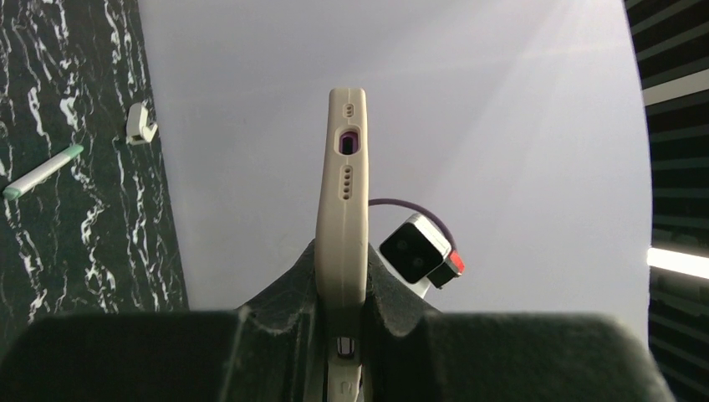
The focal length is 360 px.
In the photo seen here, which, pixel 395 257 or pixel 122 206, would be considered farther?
pixel 122 206

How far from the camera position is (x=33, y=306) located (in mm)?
350

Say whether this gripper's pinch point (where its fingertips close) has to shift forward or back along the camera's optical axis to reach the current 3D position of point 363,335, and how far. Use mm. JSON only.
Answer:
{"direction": "back", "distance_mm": 50}

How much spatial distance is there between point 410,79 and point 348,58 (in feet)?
0.43

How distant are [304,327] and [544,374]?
4.7 centimetres

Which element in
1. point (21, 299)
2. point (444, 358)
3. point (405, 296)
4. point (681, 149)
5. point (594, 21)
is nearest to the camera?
point (444, 358)

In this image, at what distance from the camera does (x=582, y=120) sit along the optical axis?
723 mm

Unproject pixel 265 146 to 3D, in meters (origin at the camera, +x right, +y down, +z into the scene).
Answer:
(-0.166, -0.117, 0.728)

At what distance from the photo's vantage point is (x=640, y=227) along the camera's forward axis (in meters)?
0.74

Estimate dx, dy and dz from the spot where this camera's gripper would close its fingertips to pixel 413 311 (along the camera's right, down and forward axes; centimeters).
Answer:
(1.7, 0.5, -7.1)

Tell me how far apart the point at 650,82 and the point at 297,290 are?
2.48 meters

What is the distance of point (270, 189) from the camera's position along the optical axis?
732 millimetres

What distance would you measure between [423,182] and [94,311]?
1.891 feet

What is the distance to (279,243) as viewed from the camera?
0.74 meters

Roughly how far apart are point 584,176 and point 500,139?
0.19 m

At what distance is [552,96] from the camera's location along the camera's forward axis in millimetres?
722

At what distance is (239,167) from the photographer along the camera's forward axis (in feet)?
2.39

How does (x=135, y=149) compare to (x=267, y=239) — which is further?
(x=267, y=239)

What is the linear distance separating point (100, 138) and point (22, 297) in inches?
9.50

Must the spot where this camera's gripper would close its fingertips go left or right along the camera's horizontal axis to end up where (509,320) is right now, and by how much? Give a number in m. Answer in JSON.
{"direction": "right", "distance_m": 0.018}

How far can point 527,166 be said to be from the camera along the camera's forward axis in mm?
729

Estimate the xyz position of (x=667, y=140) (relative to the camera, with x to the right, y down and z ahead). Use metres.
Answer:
(1.680, -0.337, 1.876)

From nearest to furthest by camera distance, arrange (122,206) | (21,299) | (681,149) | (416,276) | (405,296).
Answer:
(405,296) → (416,276) → (21,299) → (122,206) → (681,149)

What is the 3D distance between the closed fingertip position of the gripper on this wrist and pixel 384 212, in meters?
0.59

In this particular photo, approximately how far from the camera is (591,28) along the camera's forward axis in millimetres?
716

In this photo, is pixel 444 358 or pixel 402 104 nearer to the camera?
pixel 444 358

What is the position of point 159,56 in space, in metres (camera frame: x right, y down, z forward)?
(-0.374, -0.292, 0.709)
